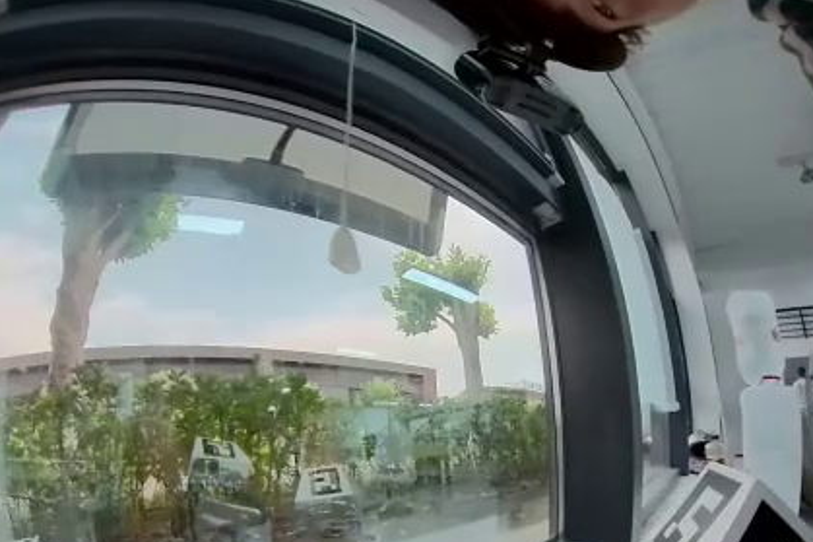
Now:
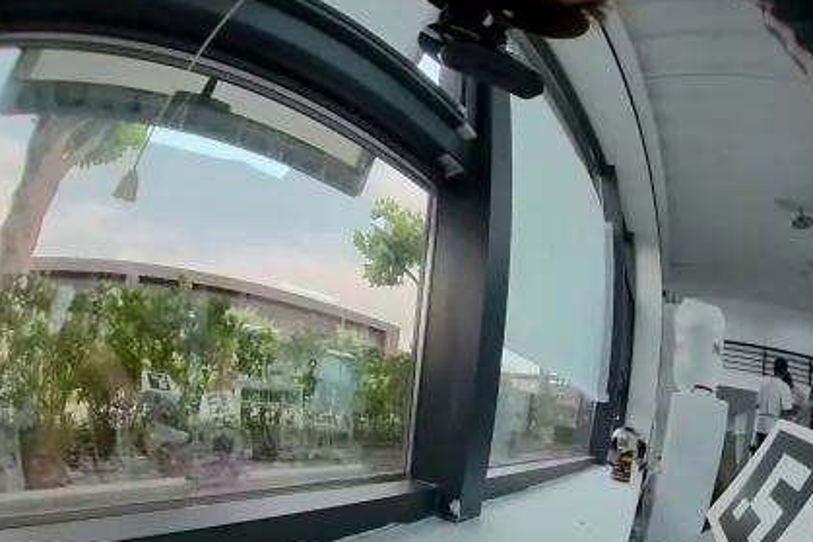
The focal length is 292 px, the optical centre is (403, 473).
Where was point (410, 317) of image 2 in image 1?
[541, 378]
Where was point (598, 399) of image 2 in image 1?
[669, 408]
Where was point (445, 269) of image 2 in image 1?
[569, 325]
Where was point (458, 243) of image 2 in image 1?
[579, 298]
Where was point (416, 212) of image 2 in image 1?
[523, 269]
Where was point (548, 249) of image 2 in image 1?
hidden
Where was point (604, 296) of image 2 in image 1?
[651, 304]
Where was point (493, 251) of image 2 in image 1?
[618, 303]
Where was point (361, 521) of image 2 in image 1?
out of view
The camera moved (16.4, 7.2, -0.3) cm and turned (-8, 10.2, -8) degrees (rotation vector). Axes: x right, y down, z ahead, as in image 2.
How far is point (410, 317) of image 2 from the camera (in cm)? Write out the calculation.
Same point in image 1: (541, 378)
Lens distortion: too large to triangulate
Depth by eye ≈ 47.4 cm
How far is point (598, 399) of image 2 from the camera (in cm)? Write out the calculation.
Same point in image 1: (669, 408)
Lens distortion: too large to triangulate
Depth by eye ≈ 152.0 cm
